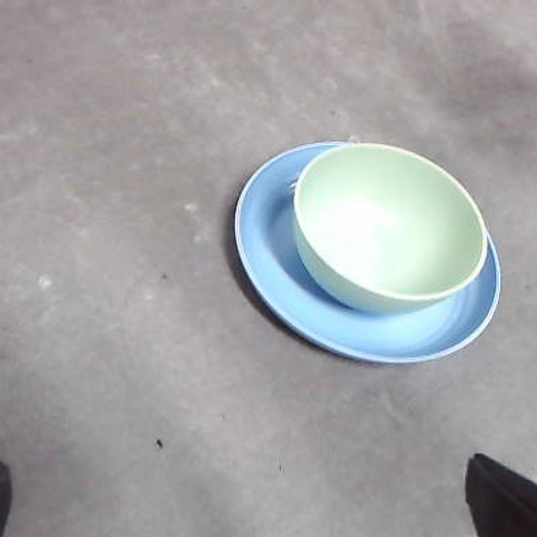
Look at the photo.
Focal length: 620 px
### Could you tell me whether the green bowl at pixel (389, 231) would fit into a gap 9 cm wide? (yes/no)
No.

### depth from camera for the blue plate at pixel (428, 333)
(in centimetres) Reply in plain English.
Close to 43.8 cm.

